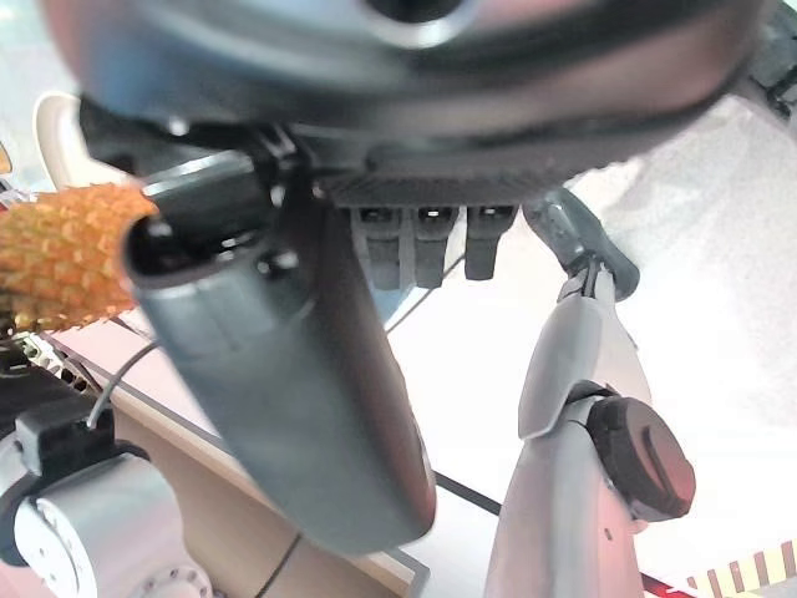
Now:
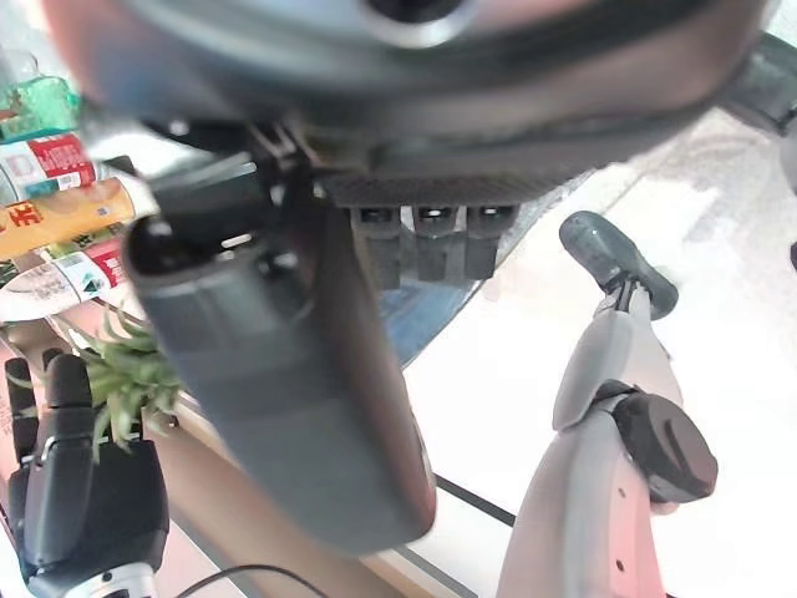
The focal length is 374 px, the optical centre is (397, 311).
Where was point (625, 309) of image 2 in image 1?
[591, 294]
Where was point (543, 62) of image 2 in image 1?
on the gripper
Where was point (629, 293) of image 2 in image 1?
[594, 275]
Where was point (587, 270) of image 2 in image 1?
[550, 249]
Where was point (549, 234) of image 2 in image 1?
hidden
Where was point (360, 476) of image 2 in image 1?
on the gripper
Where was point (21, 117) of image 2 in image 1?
out of view
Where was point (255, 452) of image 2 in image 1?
on the gripper
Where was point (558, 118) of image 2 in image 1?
on the gripper
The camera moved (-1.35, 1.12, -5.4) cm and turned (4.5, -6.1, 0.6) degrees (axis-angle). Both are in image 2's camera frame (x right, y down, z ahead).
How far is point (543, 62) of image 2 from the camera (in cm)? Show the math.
In image 1: it moves with the camera, so can't triangulate
Depth ~ 4.3 cm
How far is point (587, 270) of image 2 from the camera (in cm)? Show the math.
In image 1: (550, 249)
Lens distortion: small
Without the rotation = (550, 249) rotated by (-4.5, 6.1, -0.6) degrees = (596, 275)
Parallax in x = 596 - 587 = 9 px, too small to triangulate
Depth ~ 58.4 cm
